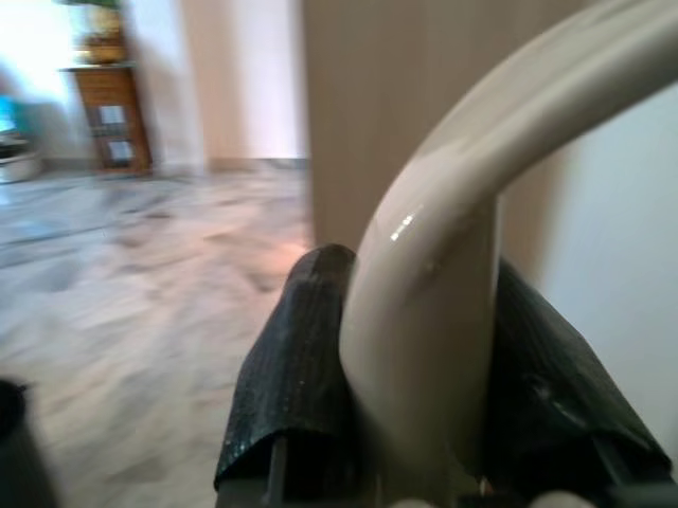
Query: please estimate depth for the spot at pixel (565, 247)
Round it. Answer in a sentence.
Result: Along the camera's viewing axis, the spot at pixel (565, 247) is 72cm out.
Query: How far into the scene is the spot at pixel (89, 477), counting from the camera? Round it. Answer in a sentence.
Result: Looking through the camera, the spot at pixel (89, 477) is about 90cm away.
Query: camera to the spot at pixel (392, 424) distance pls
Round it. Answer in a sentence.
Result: The camera is separated from the spot at pixel (392, 424) by 6cm.
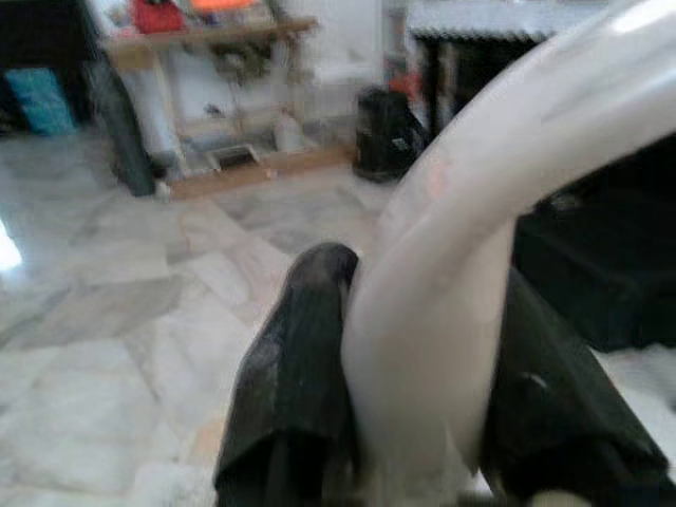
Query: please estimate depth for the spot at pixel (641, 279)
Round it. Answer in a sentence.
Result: Along the camera's viewing axis, the spot at pixel (641, 279) is 90cm out.
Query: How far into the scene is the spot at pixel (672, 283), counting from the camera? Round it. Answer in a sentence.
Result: Looking through the camera, the spot at pixel (672, 283) is about 92cm away.
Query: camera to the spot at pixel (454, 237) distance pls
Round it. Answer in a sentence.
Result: The camera is separated from the spot at pixel (454, 237) by 6cm.
